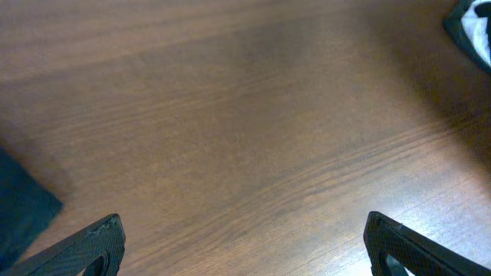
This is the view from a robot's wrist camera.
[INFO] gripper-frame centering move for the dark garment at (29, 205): 219mm to the left / 98mm down
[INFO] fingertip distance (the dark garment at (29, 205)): 269mm
